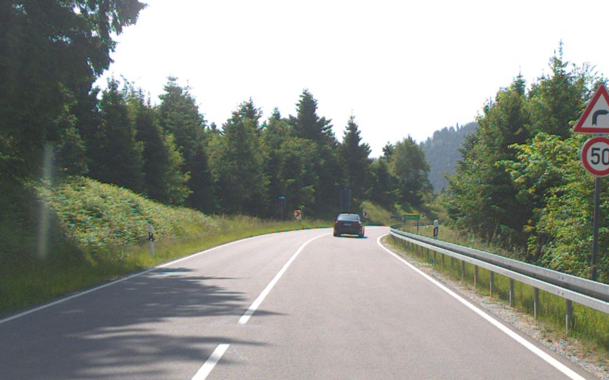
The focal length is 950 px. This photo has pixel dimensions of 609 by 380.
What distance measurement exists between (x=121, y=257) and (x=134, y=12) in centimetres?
922

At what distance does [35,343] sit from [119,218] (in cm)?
2404

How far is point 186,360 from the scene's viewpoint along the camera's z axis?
9.65 meters

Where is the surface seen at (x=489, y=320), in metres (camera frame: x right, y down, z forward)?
(2.62, 1.76, 13.32)

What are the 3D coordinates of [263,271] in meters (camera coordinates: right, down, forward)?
(-0.97, 1.85, 22.56)

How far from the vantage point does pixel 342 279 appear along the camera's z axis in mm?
20647

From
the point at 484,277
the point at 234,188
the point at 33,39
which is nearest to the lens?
the point at 484,277

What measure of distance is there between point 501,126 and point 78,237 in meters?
26.1

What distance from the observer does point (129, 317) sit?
44.9 feet

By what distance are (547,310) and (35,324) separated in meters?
7.31

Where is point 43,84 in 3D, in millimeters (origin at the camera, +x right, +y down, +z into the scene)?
(-7525, -2906, 28016)

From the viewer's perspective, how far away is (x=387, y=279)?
20.7m

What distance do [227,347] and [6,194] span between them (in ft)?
62.2

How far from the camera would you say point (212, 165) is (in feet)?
245

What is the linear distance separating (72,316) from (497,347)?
6719mm

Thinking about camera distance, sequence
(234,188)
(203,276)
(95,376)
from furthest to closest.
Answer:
(234,188) → (203,276) → (95,376)

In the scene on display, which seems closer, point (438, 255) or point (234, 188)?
point (438, 255)

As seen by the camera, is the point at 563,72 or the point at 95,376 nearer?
the point at 95,376

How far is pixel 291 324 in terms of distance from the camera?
12504 millimetres

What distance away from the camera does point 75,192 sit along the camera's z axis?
33.5 m

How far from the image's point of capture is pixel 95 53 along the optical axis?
1163 inches

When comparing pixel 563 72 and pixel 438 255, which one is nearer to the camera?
pixel 438 255

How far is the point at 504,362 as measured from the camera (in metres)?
9.56
